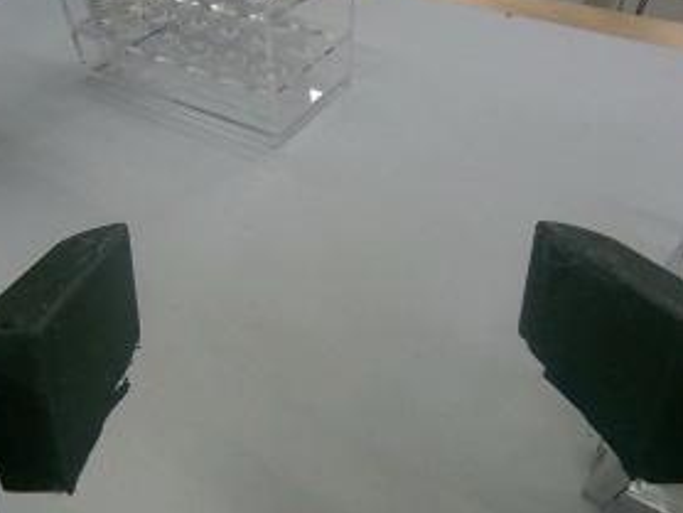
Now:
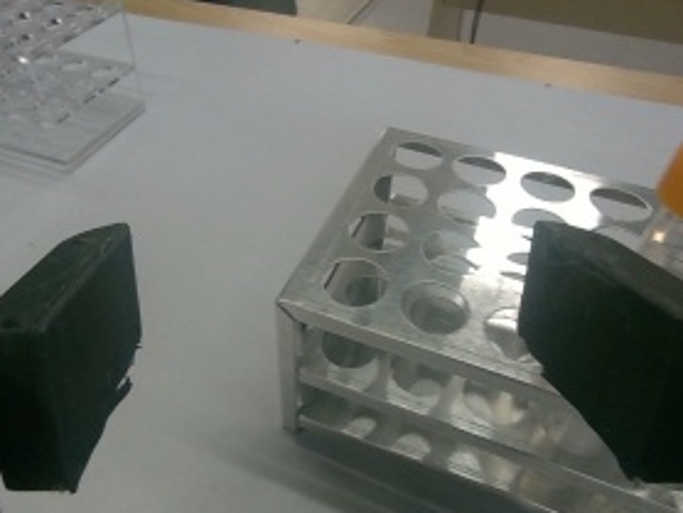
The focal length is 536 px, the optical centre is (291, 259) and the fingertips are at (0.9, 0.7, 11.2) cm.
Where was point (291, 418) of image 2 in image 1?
[599, 486]
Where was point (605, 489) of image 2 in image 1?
out of view
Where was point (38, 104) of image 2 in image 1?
[248, 68]
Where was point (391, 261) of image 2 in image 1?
out of view
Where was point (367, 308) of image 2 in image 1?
out of view
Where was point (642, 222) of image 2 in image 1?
out of view
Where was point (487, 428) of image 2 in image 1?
out of view
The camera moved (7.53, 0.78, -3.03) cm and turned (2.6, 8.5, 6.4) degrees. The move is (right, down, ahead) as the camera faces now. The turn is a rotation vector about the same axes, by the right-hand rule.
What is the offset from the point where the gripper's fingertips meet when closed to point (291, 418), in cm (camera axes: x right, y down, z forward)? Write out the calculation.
Same point in image 1: (599, 486)
Lens distortion: small
Without the rotation = (599, 486) rotated by (-2.6, -8.5, -6.4) degrees = (528, 468)
Shift in x = 528 - 291 = 237 px
Pixels from centre = 528 - 291 = 237 px
Depth = (focal length · move right - pixels from centre · move ahead) / shift = (536 · 7.53 - 237 · (-3.03)) / 237 = (4036.08 - (-718.11)) / 237 = 4754.19 / 237 = 20.1 cm
Right of the camera = (x - centre x) · depth / focal length = (291 - 291) · 20.1 / 536 = 0.0 cm
Down from the camera = (y - centre y) · depth / focal length = (418 - 259) · 20.1 / 536 = 6.0 cm
Offset = (right, down, depth) - fingertips = (0.0, 6.0, 20.1) - (0.9, 0.7, 11.2) = (-0.9, 5.3, 8.9) cm
Between the fingers? no
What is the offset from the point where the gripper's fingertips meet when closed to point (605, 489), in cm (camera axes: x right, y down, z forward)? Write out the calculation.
Same point in image 1: out of view, so can't triangulate
Depth by eye ≈ 14.2 cm
Right of the camera = (x - centre x) · depth / focal length = (605 - 291) · 14.2 / 536 = 8.3 cm
Down from the camera = (y - centre y) · depth / focal length = (489 - 259) · 14.2 / 536 = 6.1 cm
Offset = (right, down, depth) - fingertips = (8.3, 6.1, 14.2) - (0.9, 0.7, 11.2) = (7.4, 5.4, 3.0) cm
Between the fingers? no
